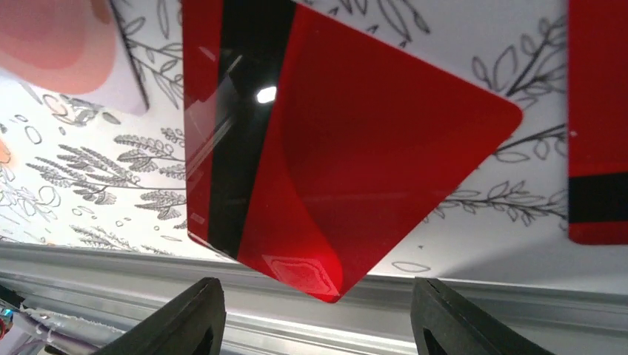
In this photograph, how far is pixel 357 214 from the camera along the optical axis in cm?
7.1

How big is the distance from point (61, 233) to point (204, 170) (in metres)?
0.121

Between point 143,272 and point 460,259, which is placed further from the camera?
point 143,272

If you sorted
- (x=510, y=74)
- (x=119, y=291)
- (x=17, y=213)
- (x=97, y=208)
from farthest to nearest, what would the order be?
(x=119, y=291), (x=17, y=213), (x=97, y=208), (x=510, y=74)

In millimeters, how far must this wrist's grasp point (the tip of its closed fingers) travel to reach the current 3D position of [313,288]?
7

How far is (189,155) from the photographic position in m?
0.075

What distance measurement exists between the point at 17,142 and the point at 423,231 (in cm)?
12.3

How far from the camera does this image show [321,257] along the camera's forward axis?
8.8cm

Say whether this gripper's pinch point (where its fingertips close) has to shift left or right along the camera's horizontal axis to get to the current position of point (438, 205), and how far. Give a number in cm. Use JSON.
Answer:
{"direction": "right", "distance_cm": 2.2}

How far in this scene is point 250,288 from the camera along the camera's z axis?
13.2 cm

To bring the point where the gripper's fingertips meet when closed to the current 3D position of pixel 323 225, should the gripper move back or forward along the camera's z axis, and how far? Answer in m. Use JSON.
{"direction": "back", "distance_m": 0.018}

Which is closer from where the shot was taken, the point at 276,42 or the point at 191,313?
the point at 276,42

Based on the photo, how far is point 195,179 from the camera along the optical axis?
0.081m

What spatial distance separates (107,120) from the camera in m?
0.076

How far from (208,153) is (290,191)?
21mm

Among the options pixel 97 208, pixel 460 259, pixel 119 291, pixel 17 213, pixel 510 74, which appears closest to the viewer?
pixel 510 74

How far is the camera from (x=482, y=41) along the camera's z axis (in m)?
0.040

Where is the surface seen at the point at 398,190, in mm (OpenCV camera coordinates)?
(16, 2, 62)

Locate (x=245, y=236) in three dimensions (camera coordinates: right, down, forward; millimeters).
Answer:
(-21, 16, 93)

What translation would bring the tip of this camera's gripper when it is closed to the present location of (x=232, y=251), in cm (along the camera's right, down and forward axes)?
(-2.9, -1.1, 0.7)

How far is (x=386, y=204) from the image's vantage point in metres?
0.065

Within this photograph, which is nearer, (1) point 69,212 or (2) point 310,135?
(2) point 310,135

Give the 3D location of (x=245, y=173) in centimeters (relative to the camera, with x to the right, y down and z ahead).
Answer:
(-1.6, -0.2, 7.3)

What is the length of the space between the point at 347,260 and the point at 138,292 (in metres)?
0.140

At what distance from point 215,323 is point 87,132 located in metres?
0.062

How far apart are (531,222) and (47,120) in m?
0.117

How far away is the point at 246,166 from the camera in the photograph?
0.233 feet
